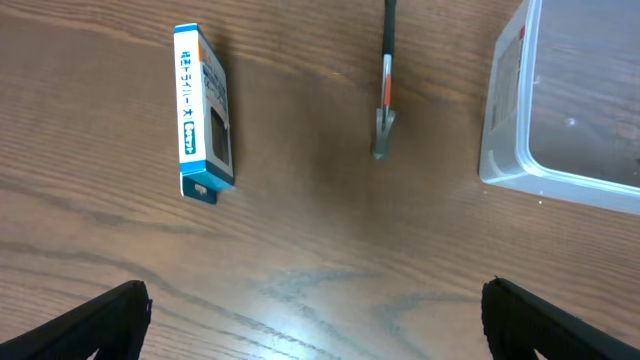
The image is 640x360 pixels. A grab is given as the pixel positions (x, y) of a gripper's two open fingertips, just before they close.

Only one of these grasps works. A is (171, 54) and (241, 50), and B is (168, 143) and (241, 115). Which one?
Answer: B

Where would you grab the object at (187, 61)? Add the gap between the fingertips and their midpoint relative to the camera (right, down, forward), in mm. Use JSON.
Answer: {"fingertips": [[167, 122], [241, 109]], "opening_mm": 68, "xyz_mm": [-106, -58, 290]}

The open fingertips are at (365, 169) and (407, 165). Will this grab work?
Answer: No

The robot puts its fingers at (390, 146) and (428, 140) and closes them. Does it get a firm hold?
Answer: No

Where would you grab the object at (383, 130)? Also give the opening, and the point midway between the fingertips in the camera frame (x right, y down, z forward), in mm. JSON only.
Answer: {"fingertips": [[360, 136], [401, 131]], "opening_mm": 38, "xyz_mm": [54, -43, 302]}

